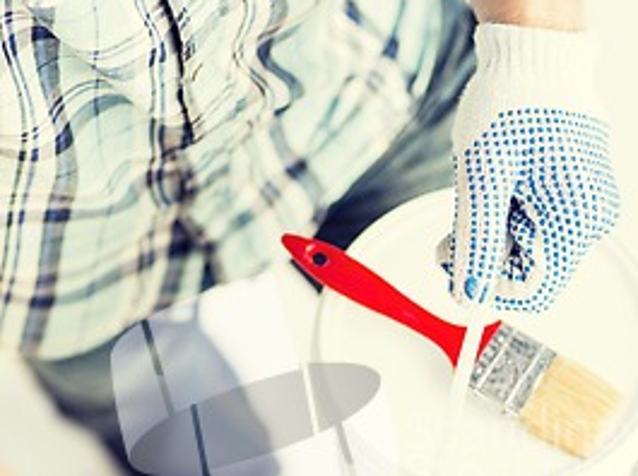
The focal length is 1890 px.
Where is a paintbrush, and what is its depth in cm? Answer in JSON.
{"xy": [499, 354], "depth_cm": 104.9}
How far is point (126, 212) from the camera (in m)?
1.080
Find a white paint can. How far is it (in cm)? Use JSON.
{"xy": [494, 457], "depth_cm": 104.0}
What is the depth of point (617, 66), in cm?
130.7
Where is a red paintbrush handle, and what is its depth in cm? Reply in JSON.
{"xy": [376, 294], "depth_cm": 104.3}
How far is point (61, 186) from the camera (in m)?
1.017
